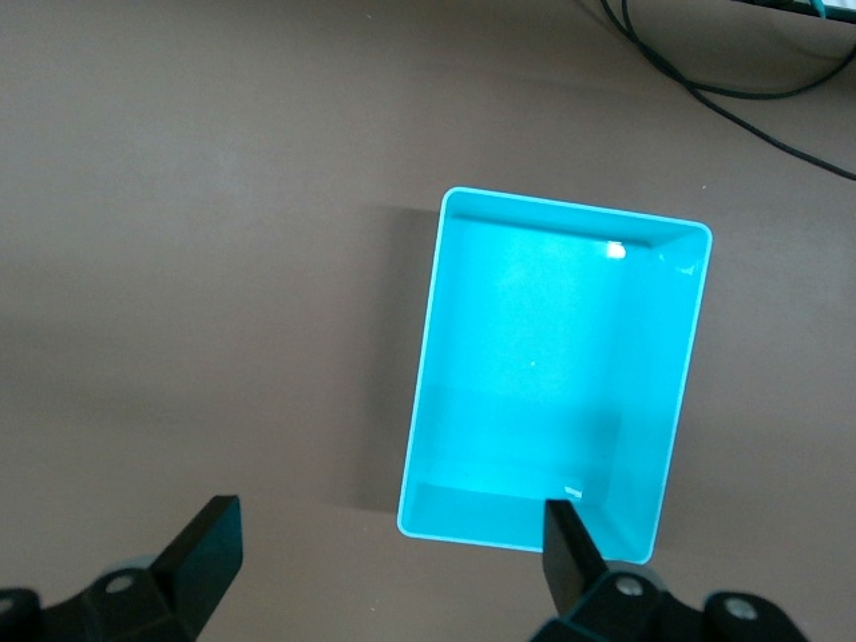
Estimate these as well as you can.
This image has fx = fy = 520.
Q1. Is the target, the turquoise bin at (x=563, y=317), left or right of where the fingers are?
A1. right

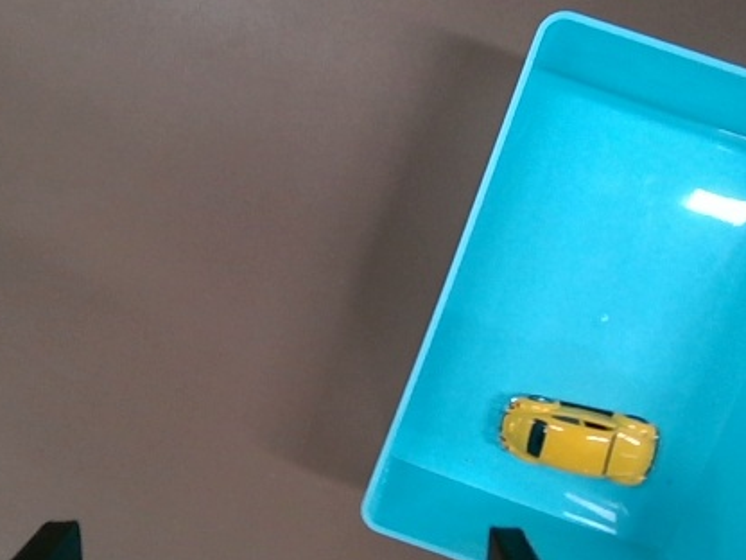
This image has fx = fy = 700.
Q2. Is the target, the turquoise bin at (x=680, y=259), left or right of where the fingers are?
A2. right

